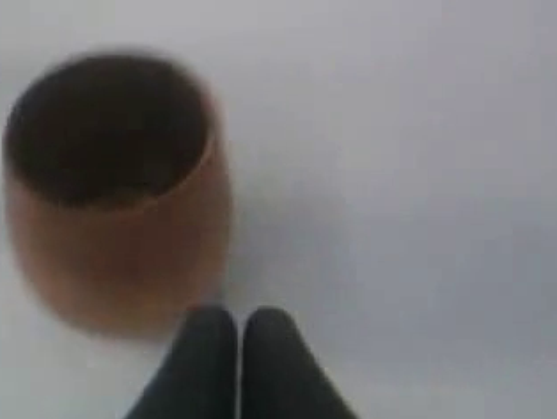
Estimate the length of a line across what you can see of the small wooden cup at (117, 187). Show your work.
Physical span ≈ 9.0 cm
Edges: (112, 50), (123, 332)
Apparent span = √((123 - 112)² + (332 - 50)²) = 282 px
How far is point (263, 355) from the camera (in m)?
0.100
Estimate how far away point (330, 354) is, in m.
0.300
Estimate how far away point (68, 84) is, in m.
0.280
